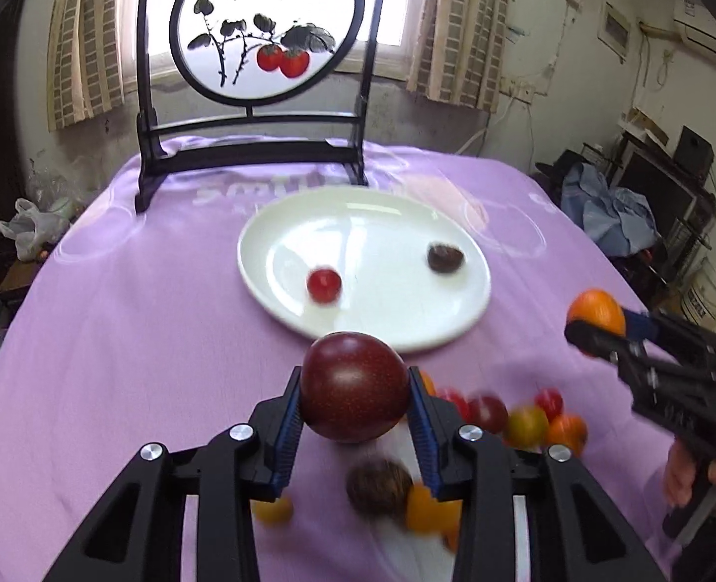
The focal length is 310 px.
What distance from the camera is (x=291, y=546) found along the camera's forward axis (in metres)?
0.134

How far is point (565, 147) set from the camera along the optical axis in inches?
43.63

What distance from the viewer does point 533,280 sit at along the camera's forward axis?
0.351 m

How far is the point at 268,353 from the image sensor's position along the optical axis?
23.5 cm

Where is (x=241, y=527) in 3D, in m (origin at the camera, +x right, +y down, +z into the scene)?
(-0.022, 0.045, 0.043)

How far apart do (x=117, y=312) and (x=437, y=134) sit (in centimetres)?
118.0

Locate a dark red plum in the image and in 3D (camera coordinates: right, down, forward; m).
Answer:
(353,386), at (-0.001, 0.030, 0.092)

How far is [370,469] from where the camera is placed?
0.166 m

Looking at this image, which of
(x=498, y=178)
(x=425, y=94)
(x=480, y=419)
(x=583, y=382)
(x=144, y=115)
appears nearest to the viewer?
(x=480, y=419)

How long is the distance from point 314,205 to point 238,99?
216 mm

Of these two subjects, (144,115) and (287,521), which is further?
(144,115)

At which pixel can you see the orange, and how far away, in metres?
[597, 311], 0.141 metres

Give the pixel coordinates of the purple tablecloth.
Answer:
(110, 370)

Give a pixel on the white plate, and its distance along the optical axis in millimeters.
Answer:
(270, 241), 316 millimeters

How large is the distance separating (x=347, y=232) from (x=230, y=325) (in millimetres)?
177

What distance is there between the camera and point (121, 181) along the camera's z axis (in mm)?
404

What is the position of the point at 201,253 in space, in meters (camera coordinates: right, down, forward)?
(-0.171, -0.042, 0.304)

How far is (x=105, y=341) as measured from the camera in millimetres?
205

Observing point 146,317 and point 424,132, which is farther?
point 424,132

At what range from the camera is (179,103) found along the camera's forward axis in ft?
2.540
